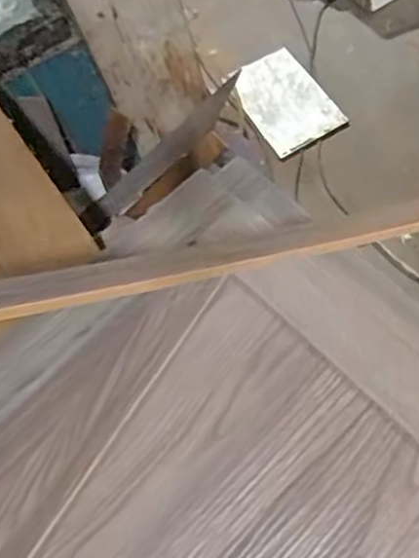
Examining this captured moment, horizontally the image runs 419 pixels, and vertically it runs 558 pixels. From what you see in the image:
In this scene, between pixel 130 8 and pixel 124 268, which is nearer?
pixel 124 268

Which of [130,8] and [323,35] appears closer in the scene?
[130,8]

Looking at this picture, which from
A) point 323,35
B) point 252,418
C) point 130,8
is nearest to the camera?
point 252,418

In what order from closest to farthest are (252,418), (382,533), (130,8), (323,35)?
(382,533)
(252,418)
(130,8)
(323,35)

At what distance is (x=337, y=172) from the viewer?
4.882 feet

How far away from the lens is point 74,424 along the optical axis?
1.647 feet

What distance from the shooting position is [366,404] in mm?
463

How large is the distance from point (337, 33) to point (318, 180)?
1.570 feet

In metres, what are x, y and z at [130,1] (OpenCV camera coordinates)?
(-0.129, -0.445, 0.999)

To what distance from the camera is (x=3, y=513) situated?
49.3 centimetres

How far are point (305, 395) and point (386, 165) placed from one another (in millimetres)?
1144

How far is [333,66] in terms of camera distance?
160.8 cm

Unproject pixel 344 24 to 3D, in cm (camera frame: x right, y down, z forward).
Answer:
(36.7, -69.9, 164.7)

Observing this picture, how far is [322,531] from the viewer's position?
442 mm

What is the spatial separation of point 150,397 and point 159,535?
86 mm

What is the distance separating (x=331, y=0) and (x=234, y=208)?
4.504 feet

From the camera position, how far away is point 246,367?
0.492 meters

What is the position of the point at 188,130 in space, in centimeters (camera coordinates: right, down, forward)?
(-3.2, -23.2, 99.4)

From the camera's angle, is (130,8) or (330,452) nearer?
(330,452)

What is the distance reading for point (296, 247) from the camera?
1.008ft

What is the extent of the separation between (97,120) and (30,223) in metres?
0.451

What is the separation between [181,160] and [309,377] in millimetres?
594

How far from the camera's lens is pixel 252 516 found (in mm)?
456
